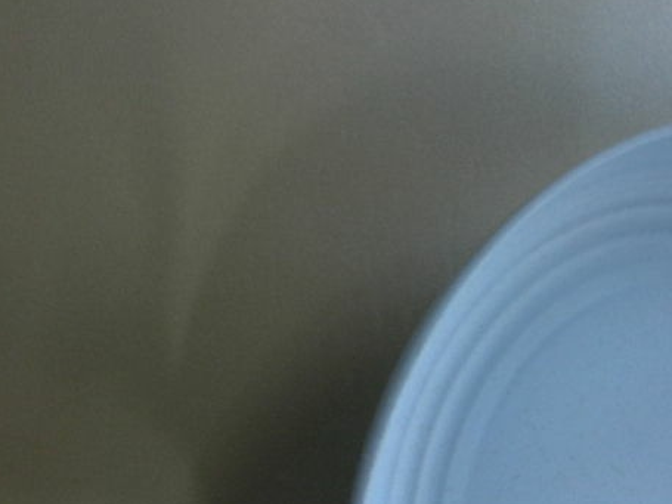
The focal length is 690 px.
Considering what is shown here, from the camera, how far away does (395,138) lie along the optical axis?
0.22 meters

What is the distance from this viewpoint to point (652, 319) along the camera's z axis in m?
0.21

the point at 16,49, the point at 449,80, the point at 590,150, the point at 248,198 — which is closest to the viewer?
the point at 16,49

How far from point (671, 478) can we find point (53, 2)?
0.23 meters

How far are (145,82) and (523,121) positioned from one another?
126mm

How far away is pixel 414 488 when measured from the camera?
0.592 feet

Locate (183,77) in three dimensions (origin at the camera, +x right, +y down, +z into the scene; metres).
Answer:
(-0.042, -0.049, 0.189)

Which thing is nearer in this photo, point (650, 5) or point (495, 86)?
point (495, 86)

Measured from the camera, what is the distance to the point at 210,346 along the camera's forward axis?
0.621ft

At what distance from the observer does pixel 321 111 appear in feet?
0.68

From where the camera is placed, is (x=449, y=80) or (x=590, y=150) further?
(x=590, y=150)

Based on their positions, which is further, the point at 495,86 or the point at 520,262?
the point at 495,86

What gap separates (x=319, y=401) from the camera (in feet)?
0.66

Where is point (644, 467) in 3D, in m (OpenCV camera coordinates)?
(0.093, 0.065, 0.214)

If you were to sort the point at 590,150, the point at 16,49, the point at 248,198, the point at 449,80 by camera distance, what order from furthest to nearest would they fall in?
1. the point at 590,150
2. the point at 449,80
3. the point at 248,198
4. the point at 16,49

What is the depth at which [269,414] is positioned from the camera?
0.20 metres

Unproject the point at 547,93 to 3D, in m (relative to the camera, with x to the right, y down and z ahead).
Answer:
(0.072, -0.054, 0.240)

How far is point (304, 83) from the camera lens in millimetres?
204

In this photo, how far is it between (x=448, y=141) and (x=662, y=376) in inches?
3.82

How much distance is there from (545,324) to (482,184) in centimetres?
5.4

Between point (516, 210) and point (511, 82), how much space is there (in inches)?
1.71

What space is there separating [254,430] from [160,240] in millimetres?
60

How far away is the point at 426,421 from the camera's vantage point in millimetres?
179
